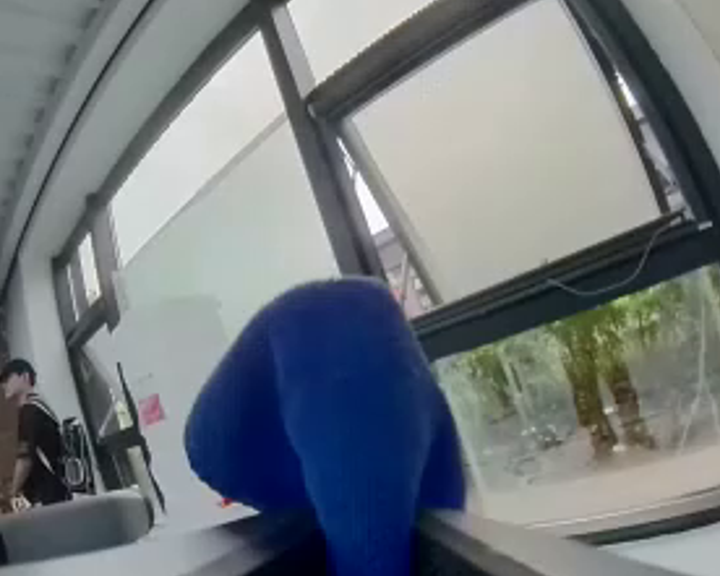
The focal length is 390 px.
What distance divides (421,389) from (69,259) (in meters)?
3.329

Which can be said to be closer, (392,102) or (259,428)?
(259,428)

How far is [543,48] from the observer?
99.1 cm

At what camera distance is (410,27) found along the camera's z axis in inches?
42.11

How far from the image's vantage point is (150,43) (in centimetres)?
146.5

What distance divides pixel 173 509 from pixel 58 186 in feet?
7.168

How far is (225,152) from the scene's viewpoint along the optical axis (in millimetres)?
1632

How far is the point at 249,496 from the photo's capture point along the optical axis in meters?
0.103

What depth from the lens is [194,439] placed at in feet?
0.358

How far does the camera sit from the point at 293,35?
1.388 m

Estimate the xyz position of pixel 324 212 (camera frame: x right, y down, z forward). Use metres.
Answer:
(-0.107, -0.231, 1.189)

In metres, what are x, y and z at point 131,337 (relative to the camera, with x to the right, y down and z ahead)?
(-0.501, 0.104, 0.793)

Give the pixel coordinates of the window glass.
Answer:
(564, 204)

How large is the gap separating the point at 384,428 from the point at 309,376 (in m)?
0.023

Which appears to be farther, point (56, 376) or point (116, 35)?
point (56, 376)

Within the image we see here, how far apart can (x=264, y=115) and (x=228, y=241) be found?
533mm

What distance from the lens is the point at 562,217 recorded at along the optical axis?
107.3cm

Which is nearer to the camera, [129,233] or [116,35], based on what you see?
[116,35]
